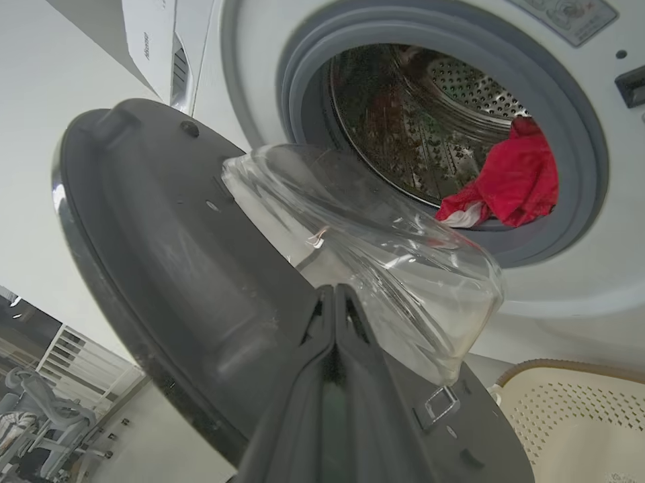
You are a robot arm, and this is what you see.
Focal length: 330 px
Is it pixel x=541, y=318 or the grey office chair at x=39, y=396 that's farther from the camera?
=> Comparing pixel x=541, y=318 with the grey office chair at x=39, y=396, the object at greater depth is the grey office chair at x=39, y=396.
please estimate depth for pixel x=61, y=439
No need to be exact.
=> Seen from the camera, pixel x=61, y=439 lies at a depth of 2.3 metres.
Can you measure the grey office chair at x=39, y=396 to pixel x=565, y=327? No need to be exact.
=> A string stretched from the grey office chair at x=39, y=396 to pixel x=565, y=327 would measure 3.2 metres.
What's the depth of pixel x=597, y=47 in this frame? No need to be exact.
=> Along the camera's viewing axis, pixel x=597, y=47 is 0.2 metres out.
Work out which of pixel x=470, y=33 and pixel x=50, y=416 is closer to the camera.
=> In the comparison between pixel x=470, y=33 and pixel x=50, y=416, the closer to the camera is pixel x=470, y=33.
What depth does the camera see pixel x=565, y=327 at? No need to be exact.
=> Pixel x=565, y=327 appears at a camera distance of 0.4 metres.
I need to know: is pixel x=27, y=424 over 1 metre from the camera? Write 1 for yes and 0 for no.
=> 1
